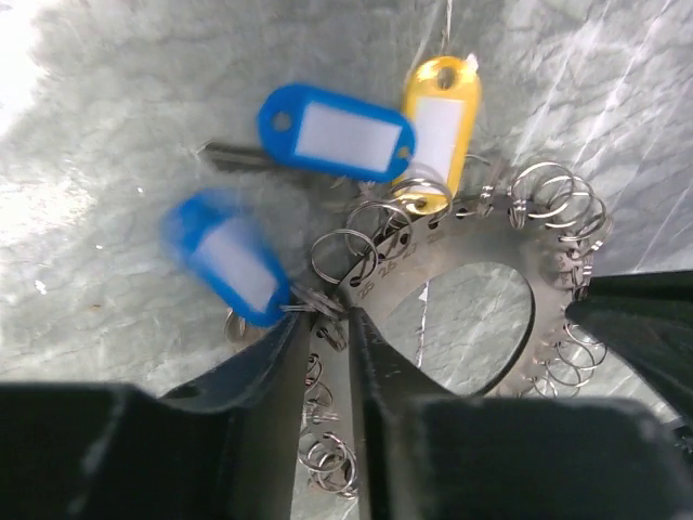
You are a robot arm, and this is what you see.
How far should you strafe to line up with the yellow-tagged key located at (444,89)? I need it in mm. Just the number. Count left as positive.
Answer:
-35
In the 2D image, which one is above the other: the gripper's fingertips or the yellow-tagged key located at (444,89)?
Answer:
the yellow-tagged key located at (444,89)
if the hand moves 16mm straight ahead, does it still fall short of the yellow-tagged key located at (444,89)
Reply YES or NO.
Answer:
YES
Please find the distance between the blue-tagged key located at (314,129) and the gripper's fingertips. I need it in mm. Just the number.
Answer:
64
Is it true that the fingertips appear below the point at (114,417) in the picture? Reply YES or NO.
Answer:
NO
